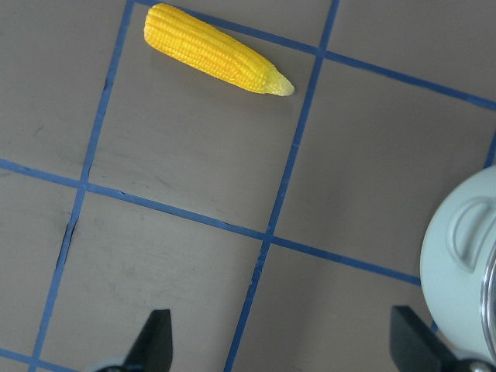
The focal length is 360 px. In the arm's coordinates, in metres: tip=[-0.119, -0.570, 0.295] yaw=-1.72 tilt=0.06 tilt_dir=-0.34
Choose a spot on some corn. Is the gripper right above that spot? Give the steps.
Corn: at (174, 32)
Going straight down, the gripper lands at: (257, 221)
Error right in the picture ~ -0.090 m
Error up in the picture ~ 0.216 m
Picture right, in the arm's axes = (cos(yaw), sin(yaw)) = (cos(-1.72), sin(-1.72)) = (-0.149, -0.989)
Picture up, in the arm's axes = (-sin(yaw), cos(yaw)) = (0.989, -0.149)
Move = error right * picture right + error up * picture up = -0.090 * (-0.149, -0.989) + 0.216 * (0.989, -0.149) = (0.227, 0.057) m
New position = tip + move = (-0.119, -0.570) + (0.227, 0.057) = (0.108, -0.513) m
Length of the move = sqrt(0.227**2 + 0.057**2) = 0.234 m
Lined up (within 0.02 m)? 0.234 >= 0.02, so no
